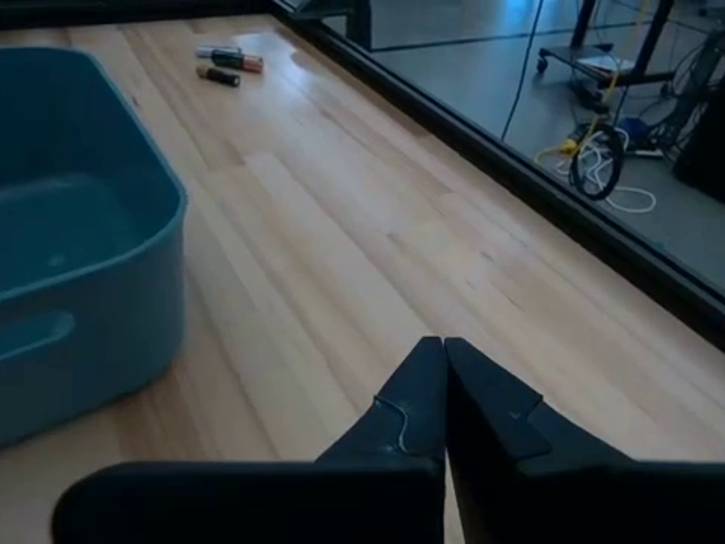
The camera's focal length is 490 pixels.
Question: What margin of depth does pixel x=168, y=88 have over pixel x=64, y=73?
Answer: The gap is 15.7 cm.

Question: So how far is pixel x=29, y=171 from pixel x=574, y=331?
Answer: Estimated: 32.8 cm.

Question: Give me the depth of pixel x=29, y=171.
Answer: It's roughly 30.5 cm from the lens.

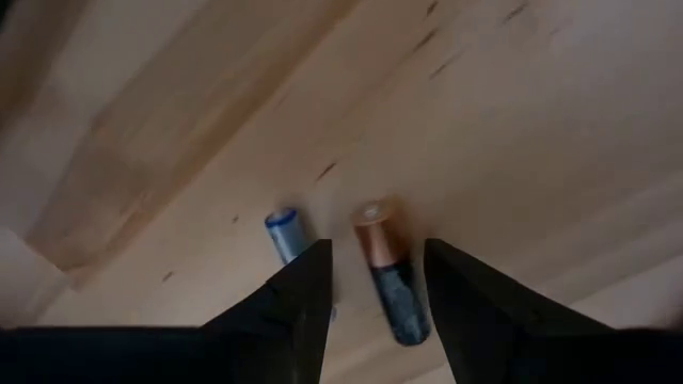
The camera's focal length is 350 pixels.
Question: So how far is pixel x=587, y=99 from pixel x=665, y=278?
Answer: Estimated: 6.3 cm.

Question: Give me the depth of pixel x=587, y=99.
Answer: It's roughly 8.6 cm from the lens.

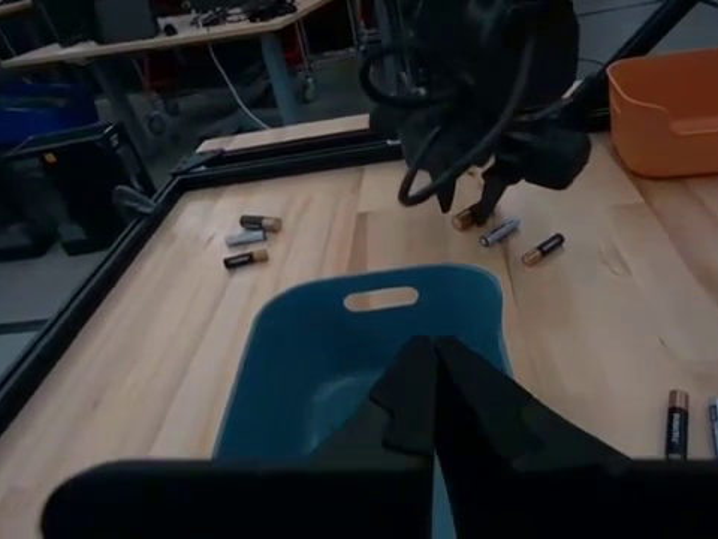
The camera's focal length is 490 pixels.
Question: So how far is pixel x=615, y=421 from pixel x=600, y=446?
Answer: Estimated: 25.1 cm.

Question: Give me the depth of pixel x=42, y=44.
Answer: It's roughly 343.9 cm from the lens.

